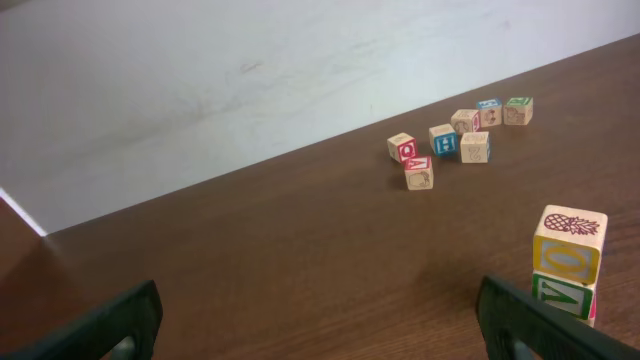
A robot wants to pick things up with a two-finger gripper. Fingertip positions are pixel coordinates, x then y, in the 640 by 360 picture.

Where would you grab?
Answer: [[399, 182], [442, 177]]

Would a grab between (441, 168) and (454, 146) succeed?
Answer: No

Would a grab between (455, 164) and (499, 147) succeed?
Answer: Yes

